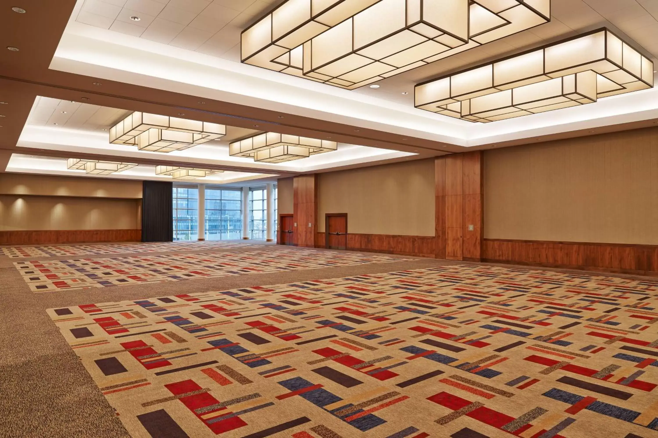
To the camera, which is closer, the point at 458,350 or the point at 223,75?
the point at 458,350

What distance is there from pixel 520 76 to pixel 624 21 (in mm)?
1894

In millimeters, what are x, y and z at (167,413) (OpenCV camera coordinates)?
(-1206, 1453, 3322)

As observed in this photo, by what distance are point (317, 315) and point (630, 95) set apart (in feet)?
34.9

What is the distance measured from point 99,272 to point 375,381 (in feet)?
33.5

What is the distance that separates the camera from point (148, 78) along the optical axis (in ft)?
29.4

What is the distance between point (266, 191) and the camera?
35.0 m

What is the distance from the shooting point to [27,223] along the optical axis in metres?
26.3

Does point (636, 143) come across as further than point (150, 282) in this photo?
Yes

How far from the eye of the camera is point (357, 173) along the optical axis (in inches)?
858

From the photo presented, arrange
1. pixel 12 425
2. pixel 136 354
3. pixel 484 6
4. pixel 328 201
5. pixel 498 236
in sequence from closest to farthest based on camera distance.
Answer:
pixel 12 425 < pixel 136 354 < pixel 484 6 < pixel 498 236 < pixel 328 201

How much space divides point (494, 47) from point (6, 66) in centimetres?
933

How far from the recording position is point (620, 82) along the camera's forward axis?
9.08 meters

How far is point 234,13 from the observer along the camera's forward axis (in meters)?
7.71

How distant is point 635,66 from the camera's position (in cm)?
882

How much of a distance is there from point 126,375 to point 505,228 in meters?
14.0

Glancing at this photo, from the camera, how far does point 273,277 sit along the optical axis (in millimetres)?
11039

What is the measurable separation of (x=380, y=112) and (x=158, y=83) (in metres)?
6.53

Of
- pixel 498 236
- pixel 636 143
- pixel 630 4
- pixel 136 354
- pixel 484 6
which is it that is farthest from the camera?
pixel 498 236

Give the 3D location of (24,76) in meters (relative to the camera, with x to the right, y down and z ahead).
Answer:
(-5.75, -2.70, 8.42)

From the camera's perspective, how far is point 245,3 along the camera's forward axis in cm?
732

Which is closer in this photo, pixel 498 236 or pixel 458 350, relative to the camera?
pixel 458 350

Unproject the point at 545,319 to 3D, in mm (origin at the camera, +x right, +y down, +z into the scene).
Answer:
(3153, 1469, 6480)
